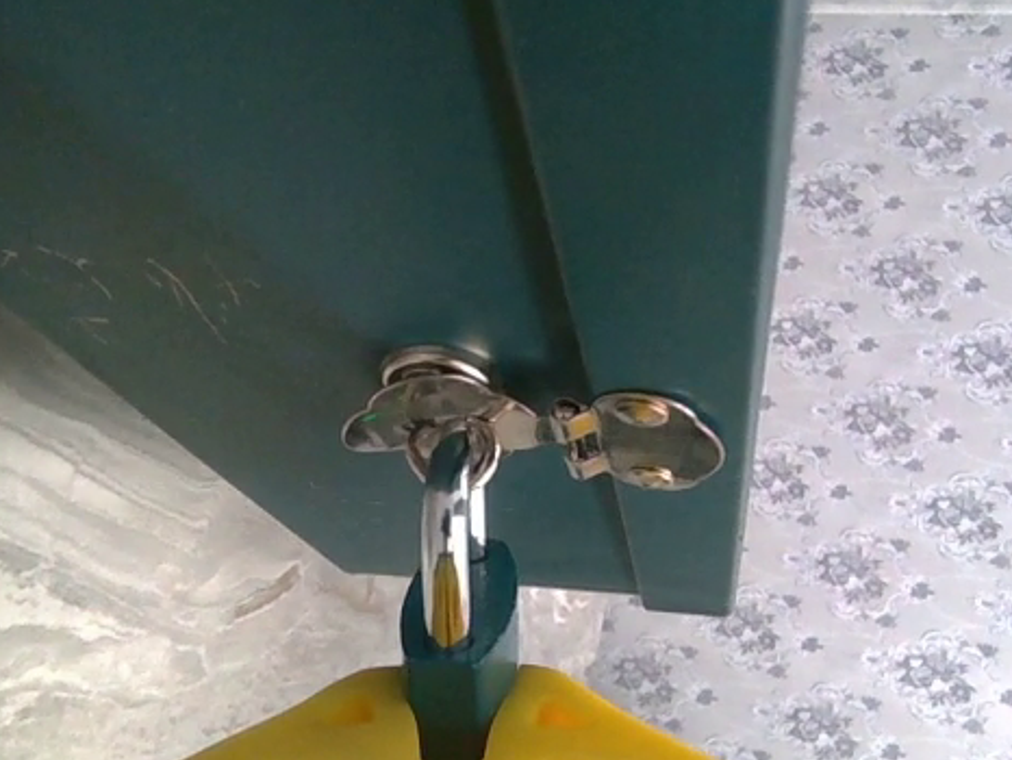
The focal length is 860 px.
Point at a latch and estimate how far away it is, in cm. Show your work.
Pixel: (641, 437)
Edge pixels: (372, 399), (711, 473)
Size in the image = sqrt((711 - 372)^2 + (473 - 399)^2) = 347 px
True size ≈ 3.5 cm
Depth = focal length * true size / size in the image = 860 * 3.5 / 347 = 8.7 cm
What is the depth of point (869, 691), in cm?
61.4
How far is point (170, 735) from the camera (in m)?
0.167
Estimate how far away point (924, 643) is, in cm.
60.7
